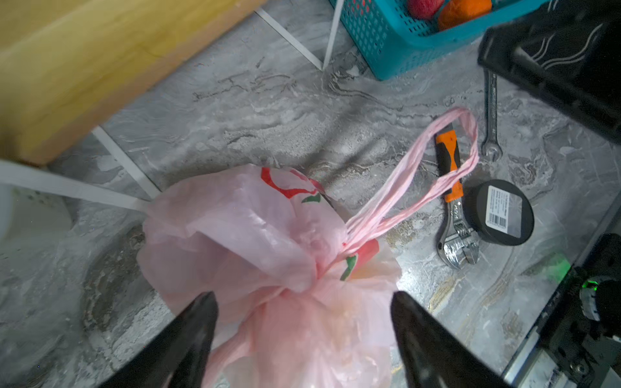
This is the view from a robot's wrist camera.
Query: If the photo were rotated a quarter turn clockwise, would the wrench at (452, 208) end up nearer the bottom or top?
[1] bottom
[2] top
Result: [1] bottom
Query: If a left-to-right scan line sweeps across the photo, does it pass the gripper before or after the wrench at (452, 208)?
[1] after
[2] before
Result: [2] before
